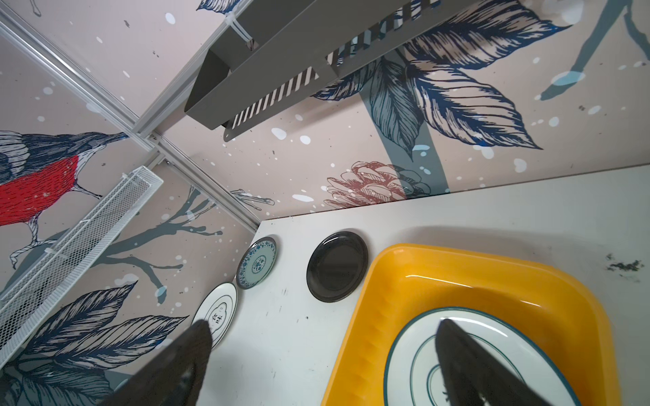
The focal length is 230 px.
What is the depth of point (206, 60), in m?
0.327
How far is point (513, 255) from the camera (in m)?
0.334
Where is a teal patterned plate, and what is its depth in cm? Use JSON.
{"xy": [256, 264], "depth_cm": 66.8}
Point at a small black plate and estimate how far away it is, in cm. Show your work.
Pixel: (337, 267)
Endpoints: (315, 297), (358, 235)
Size in pixels = √((358 − 315)² + (297 − 235)²) = 75 px
True size ≈ 15.0 cm
Distance from the camera = focal length × true size ÷ size in pixels = 230 × 15.0 ÷ 75 = 46.0 cm
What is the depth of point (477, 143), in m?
0.385
